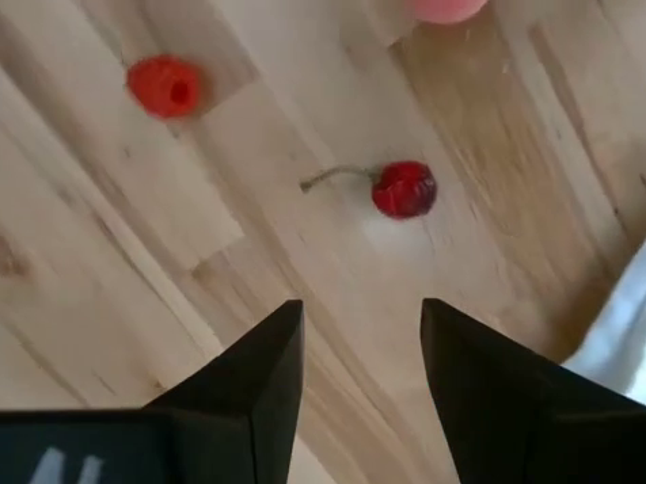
The dark red cherry at (x=405, y=189) and the spot at pixel (x=386, y=361): distance? (Unit: millimeters)
Answer:
88
The red berry at (x=166, y=86) and the spot at pixel (x=18, y=331): distance? (Unit: millimeters)
Answer:
159
The spot at pixel (x=311, y=380) and the spot at pixel (x=42, y=175): distance? (Unit: millimeters)
Answer:
154
The spot at pixel (x=183, y=31) and the spot at pixel (x=244, y=75): distance? (Unit: millimeters)
Answer:
28
What is the depth value of the red berry at (x=166, y=86)? (Unit: millimeters)
Answer:
155
camera distance: the spot at pixel (x=244, y=75) less than the spot at pixel (x=18, y=331)? Return a boolean.
Answer:
True
